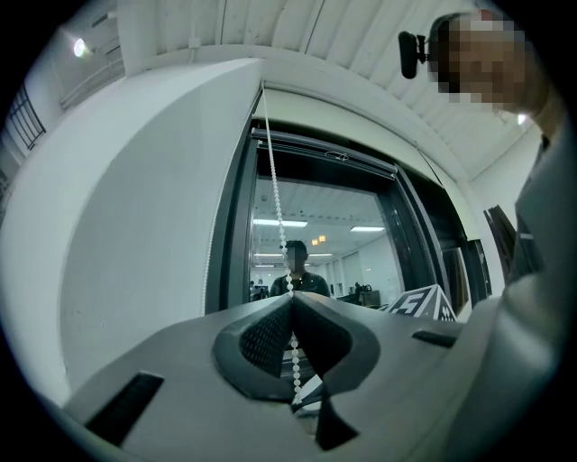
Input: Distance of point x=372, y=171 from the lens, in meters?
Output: Approximately 0.588 m.
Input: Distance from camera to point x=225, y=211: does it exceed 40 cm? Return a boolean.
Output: False
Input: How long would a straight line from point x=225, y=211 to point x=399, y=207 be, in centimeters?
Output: Approximately 80.3 cm.
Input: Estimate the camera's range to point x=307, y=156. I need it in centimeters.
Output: Approximately 50.5 cm.
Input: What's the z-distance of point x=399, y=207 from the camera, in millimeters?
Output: Approximately 603 mm.
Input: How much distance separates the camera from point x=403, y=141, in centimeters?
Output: Approximately 89.7 cm.
